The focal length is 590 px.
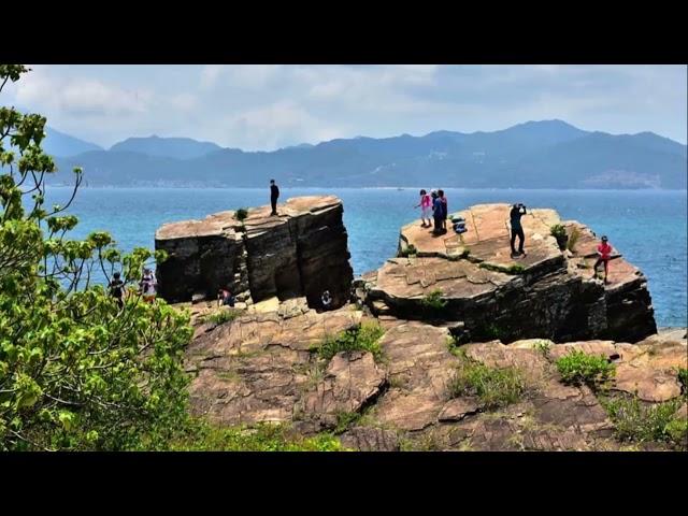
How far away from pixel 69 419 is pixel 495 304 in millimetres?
17756

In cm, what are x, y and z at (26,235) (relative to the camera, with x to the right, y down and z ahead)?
(-398, -28, 740)

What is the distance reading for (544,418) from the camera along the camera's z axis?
45.7 ft

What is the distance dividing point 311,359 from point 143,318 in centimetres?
954

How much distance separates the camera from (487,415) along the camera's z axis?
1435cm

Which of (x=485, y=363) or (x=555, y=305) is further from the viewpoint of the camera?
(x=555, y=305)

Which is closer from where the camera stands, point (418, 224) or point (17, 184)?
point (17, 184)

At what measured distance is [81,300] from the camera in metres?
9.27

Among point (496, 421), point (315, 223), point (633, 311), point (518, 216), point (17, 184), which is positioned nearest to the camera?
point (17, 184)

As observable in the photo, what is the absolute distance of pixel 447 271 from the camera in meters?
24.4

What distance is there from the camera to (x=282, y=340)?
65.7 feet

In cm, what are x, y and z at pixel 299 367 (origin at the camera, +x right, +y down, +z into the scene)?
(-136, 332, 1802)

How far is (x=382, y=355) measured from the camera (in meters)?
18.4

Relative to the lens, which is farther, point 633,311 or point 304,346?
point 633,311

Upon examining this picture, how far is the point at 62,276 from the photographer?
10.2m

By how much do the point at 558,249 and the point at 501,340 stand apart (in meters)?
5.37

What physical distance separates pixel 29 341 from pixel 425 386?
11.3 metres

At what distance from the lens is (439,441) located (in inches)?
534

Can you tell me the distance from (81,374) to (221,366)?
32.9ft

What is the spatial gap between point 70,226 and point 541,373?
12457mm

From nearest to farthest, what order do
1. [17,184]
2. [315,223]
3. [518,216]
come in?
[17,184], [518,216], [315,223]

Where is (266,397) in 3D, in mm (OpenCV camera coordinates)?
(-2174, 3884, 16500)

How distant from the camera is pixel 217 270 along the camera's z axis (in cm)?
3014
